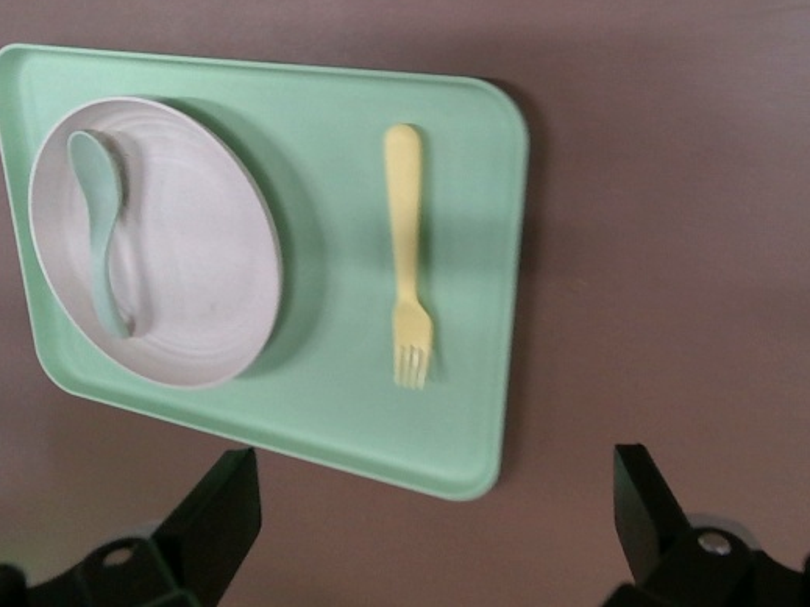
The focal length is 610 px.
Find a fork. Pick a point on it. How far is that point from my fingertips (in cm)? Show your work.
Where the fingertips would meet: at (436, 454), depth ≈ 16.4 cm
Fork: at (406, 248), depth ≈ 35.7 cm
Forward = object depth - fingertip depth = 35.7 - 16.4 = 19.3 cm
Right of the fingertips ≈ -3.0 cm
Down from the fingertips ≈ -5.2 cm
Straight-line distance = sqrt(forward^2 + right^2 + down^2) = sqrt(19.3^2 + (-3.0)^2 + (-5.2)^2) = 20.2 cm
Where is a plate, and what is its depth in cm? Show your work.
Position in the image: (192, 280)
Edge pixels: (74, 112), (238, 374)
Size in pixels = sqrt((238 - 74)^2 + (374 - 112)^2) = 309 px
Actual size ≈ 19.6 cm
Depth = focal length * actual size / size in pixels = 610 * 19.6 / 309 = 38.7 cm
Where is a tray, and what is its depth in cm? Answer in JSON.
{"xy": [473, 326], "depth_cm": 35.9}
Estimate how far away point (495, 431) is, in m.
0.372
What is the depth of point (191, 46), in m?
0.369
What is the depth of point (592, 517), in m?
0.373
